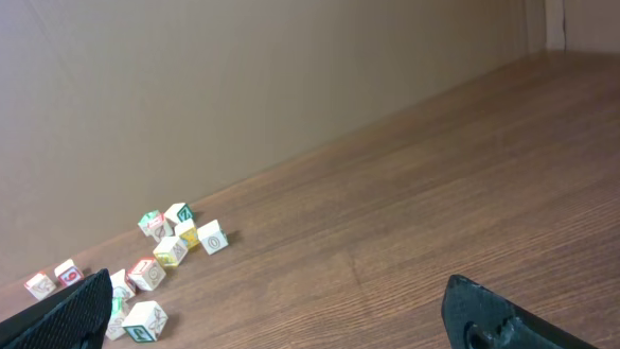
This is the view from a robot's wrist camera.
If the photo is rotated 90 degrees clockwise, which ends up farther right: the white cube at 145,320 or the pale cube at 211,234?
The pale cube
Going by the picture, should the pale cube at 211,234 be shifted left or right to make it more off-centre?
Left
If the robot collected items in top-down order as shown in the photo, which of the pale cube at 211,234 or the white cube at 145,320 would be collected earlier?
The pale cube
